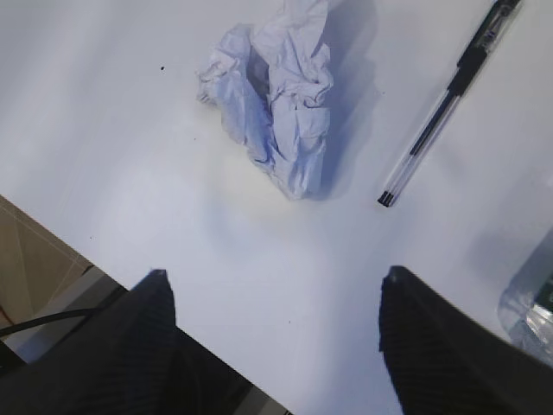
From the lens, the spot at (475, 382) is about 6.8 centimetres away.
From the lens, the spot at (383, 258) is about 28.1 centimetres away.
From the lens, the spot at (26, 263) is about 125.9 centimetres away.
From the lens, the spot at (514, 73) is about 26.8 centimetres away.
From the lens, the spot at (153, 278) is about 11.0 centimetres away.
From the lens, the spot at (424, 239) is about 27.7 centimetres away.
